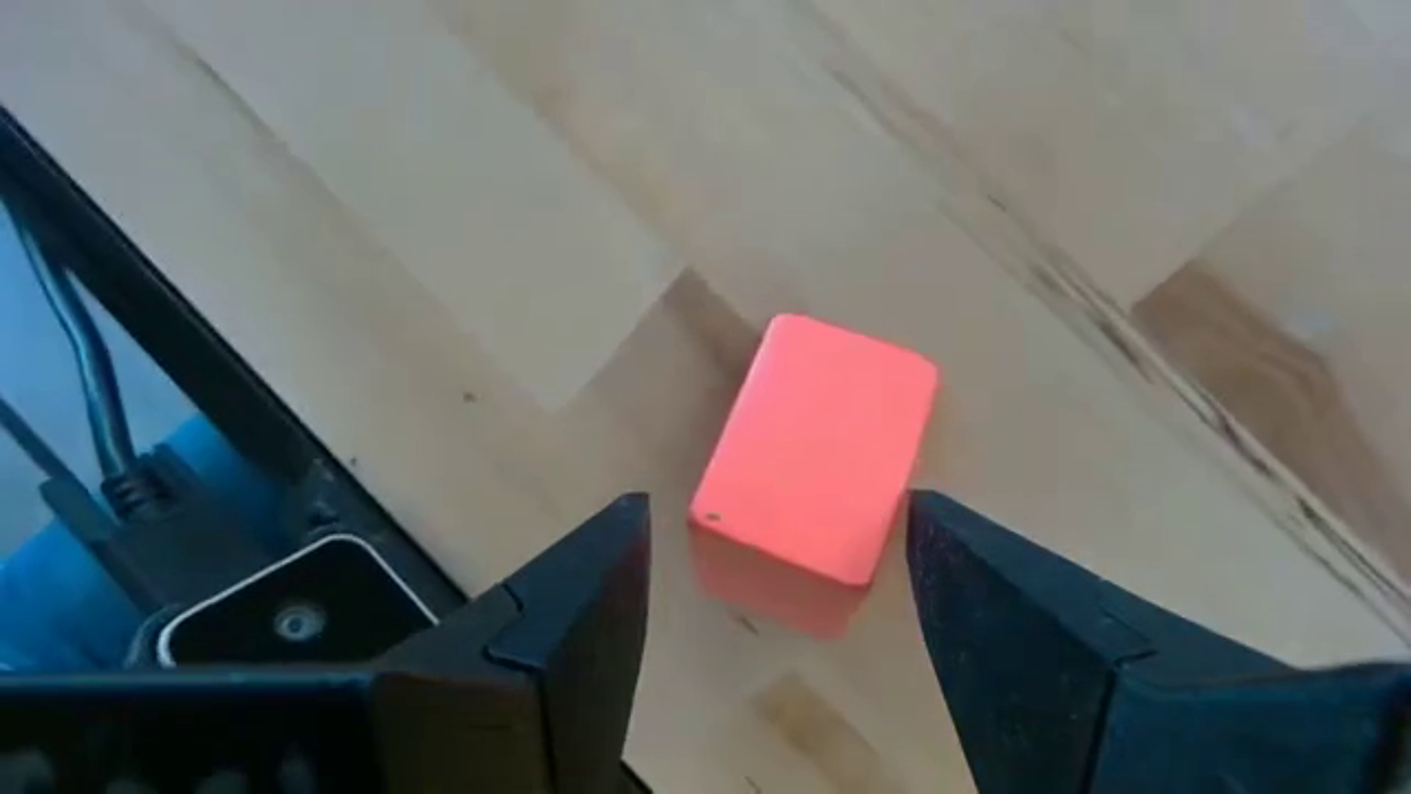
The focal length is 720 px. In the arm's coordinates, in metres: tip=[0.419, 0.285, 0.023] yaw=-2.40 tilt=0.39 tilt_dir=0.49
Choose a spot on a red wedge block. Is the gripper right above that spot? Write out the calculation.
Red wedge block: pixel (816, 448)
Where the gripper would land: (789, 520)
Gap right in the image ≈ 0.002 m
Gap up in the image ≈ 0.010 m
Image right, in the arm's axes = (cos(yaw), sin(yaw)) = (cos(-2.40), sin(-2.40)) = (-0.737, -0.675)
Image up, in the arm's axes = (-sin(yaw), cos(yaw)) = (0.675, -0.737)
Move = gap right × image right + gap up × image up = 0.002 × (-0.737, -0.675) + 0.010 × (0.675, -0.737) = (0.005, -0.009) m
Target = tip + move = (0.419, 0.285) + (0.005, -0.009) = (0.424, 0.276) m
Length of the move = √(0.005² + (-0.009)²) = 0.010 m
Lined up (within 0.02 m)? 0.010 < 0.02, so yes
